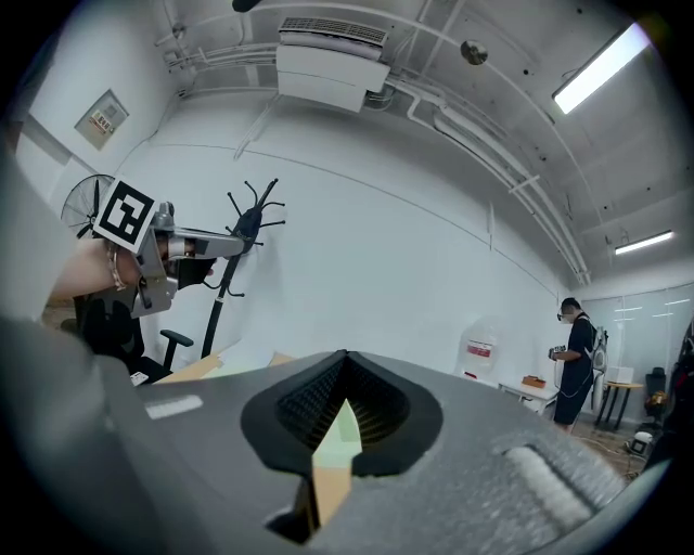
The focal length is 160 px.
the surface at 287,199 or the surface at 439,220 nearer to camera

The surface at 287,199.

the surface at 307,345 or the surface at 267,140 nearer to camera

The surface at 307,345.

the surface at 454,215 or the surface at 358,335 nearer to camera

The surface at 358,335.

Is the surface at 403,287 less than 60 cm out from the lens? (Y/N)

N.

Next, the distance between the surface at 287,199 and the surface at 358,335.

105.4 cm.

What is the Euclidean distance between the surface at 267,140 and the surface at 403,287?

172.5 cm.

